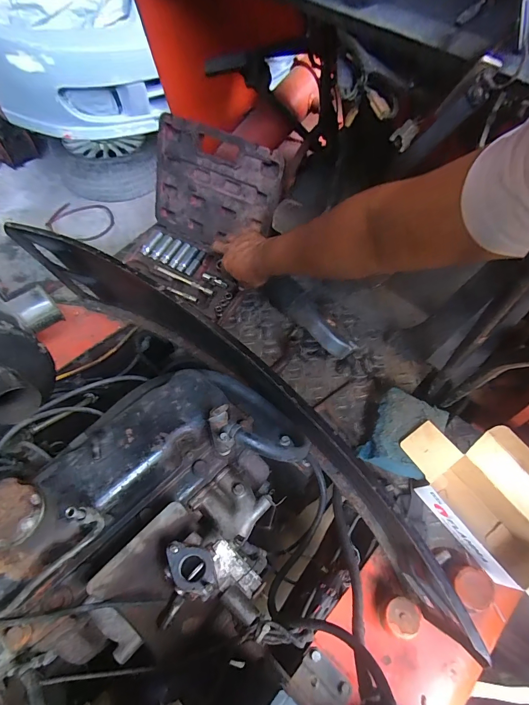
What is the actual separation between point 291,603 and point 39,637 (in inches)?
12.54

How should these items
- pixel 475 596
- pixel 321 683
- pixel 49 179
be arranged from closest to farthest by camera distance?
pixel 321 683
pixel 475 596
pixel 49 179

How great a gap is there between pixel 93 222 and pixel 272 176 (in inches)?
69.02

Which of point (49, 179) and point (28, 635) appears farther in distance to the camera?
point (49, 179)

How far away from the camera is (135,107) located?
5.504 feet

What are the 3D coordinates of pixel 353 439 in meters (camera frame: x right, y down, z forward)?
(0.157, 0.160, 0.583)

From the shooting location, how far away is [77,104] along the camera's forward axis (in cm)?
156.6

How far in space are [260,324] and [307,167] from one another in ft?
1.264

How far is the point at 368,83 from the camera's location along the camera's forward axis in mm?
441

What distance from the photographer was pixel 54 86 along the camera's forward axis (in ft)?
4.901

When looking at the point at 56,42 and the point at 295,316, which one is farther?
the point at 56,42

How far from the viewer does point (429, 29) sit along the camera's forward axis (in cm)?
36.4

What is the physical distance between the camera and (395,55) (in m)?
0.406

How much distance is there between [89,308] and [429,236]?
69.1cm

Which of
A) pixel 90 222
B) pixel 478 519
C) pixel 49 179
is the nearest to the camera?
pixel 478 519

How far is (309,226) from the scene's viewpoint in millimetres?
495

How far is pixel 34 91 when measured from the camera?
1529mm

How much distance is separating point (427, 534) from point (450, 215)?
1.483ft

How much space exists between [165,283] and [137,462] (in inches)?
17.61

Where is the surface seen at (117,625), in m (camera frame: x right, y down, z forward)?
(-0.184, 0.347, 0.382)

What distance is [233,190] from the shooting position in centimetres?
74.3

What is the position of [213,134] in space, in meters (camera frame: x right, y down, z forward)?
(-0.092, -0.387, 0.721)

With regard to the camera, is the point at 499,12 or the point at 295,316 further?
the point at 295,316
